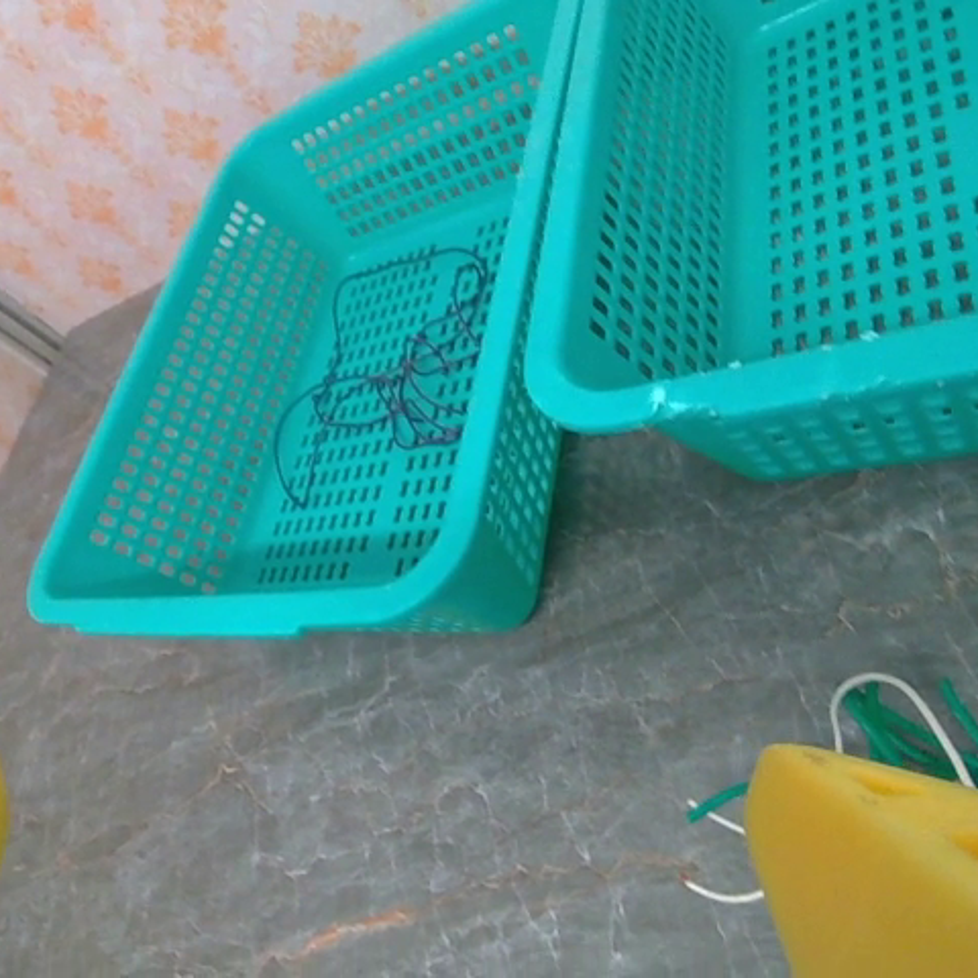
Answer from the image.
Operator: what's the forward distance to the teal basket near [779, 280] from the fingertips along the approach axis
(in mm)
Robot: Around 271 millimeters.
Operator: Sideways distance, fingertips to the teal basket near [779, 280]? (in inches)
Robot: 7 inches to the right.
